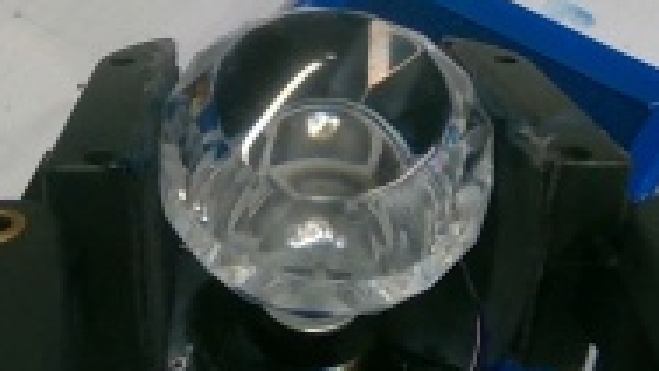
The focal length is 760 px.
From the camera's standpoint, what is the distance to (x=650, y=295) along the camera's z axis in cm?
7.5

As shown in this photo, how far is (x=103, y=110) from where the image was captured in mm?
89

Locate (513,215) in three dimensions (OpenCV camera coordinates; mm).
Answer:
(21, 3, 90)

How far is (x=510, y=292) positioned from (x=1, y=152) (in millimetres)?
121

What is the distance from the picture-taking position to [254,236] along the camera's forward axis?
0.085 meters

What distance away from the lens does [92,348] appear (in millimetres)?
86

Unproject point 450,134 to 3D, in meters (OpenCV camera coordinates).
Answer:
(0.014, -0.006, 0.090)

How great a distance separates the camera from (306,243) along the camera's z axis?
0.276 feet

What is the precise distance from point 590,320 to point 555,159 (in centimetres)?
2.0

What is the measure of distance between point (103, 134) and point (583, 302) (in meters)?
0.057

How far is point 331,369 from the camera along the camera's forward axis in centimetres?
10.5

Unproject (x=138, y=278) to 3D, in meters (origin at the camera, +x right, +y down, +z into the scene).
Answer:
(-0.021, 0.010, 0.083)

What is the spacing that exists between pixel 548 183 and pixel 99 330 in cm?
5.1

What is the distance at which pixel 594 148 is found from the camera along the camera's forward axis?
0.083 metres

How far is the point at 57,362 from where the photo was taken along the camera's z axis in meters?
0.060

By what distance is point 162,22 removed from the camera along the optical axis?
7.32 inches
